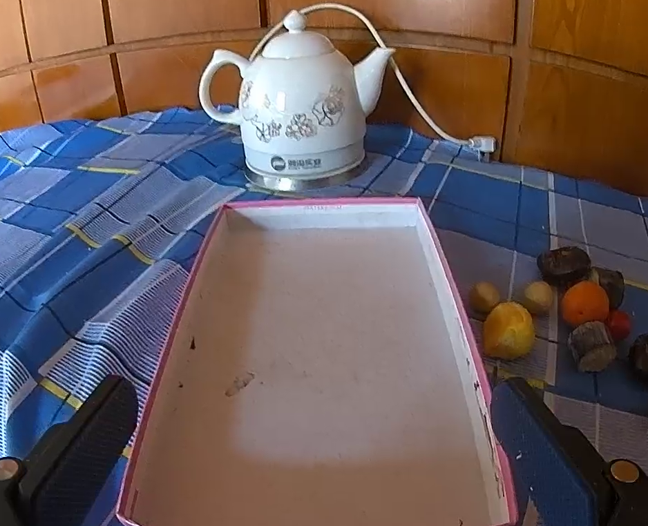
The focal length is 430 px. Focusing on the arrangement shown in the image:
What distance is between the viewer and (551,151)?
1.755 ft

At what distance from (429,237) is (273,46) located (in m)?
0.282

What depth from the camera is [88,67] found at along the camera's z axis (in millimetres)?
793

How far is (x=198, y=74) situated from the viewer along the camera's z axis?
0.707 metres

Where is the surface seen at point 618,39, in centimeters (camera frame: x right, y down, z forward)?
(39.0, -28.9, 39.9)

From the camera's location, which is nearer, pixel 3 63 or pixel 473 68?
pixel 473 68

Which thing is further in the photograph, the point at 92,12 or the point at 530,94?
the point at 92,12

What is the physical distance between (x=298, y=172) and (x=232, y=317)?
222 mm

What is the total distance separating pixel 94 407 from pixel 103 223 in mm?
407

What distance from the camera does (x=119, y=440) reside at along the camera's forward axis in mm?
89

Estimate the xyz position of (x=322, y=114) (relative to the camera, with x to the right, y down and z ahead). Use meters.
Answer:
(-0.001, -0.159, 0.439)

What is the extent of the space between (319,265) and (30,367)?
9.97 inches

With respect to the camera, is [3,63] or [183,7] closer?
[183,7]

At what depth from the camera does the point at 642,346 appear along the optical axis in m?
0.246

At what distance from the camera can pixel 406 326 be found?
0.302 m

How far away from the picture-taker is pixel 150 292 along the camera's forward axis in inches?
12.65

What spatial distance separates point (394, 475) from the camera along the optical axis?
8.24 inches

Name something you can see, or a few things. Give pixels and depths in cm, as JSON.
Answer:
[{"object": "pink-rimmed tray", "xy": [340, 348], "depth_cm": 28.6}]
